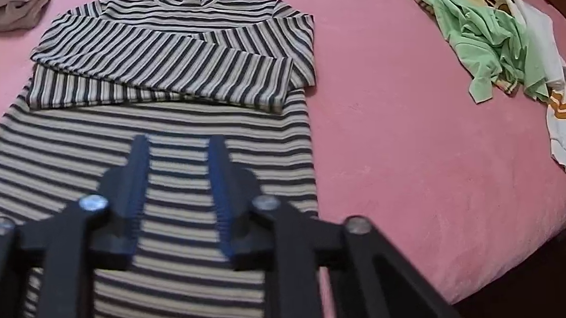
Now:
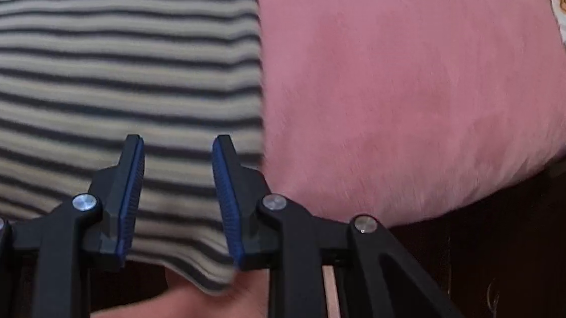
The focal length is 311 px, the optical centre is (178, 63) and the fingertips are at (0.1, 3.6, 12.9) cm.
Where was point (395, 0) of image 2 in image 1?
[410, 178]
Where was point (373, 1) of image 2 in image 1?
[394, 181]
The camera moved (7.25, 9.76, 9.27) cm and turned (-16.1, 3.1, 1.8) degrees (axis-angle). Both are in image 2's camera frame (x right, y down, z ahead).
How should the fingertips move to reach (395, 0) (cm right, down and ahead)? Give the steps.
In image 1: (410, 178)
Lens distortion: too large to triangulate
Depth ≈ 21.4 cm
Right of the camera ≈ 18.6 cm
Down from the camera ≈ -5.4 cm
From the fingertips = (right, down, depth) - fingertips = (18.6, -5.4, 21.4) - (0.1, 3.6, 12.9) = (18.5, -9.0, 8.5) cm
Between the fingers? no
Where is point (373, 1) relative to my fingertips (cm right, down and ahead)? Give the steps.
In image 1: (394, 181)
Lens distortion: too large to triangulate
Depth ≈ 21.4 cm
Right of the camera ≈ 15.9 cm
Down from the camera ≈ -5.1 cm
From the fingertips = (right, down, depth) - fingertips = (15.9, -5.1, 21.4) - (0.1, 3.6, 12.9) = (15.8, -8.7, 8.5) cm
Between the fingers? no
